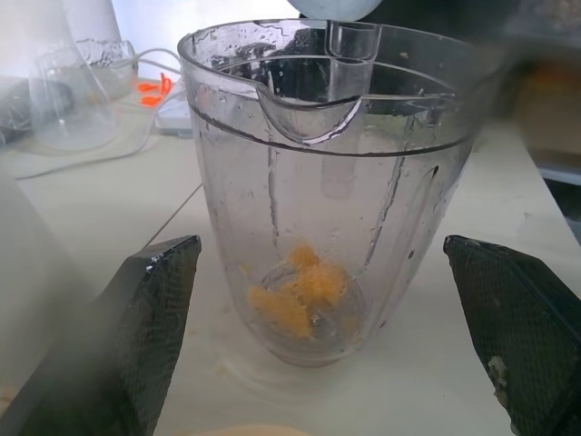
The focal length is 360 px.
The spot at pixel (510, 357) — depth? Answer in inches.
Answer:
3 inches
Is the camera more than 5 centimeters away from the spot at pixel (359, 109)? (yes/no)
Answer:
yes
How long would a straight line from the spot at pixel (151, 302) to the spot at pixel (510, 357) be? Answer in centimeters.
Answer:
7 centimeters
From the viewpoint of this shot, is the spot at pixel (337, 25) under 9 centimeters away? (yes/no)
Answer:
no
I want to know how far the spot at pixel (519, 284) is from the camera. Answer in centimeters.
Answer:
7 centimeters
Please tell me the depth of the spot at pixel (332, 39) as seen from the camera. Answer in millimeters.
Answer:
187 millimeters
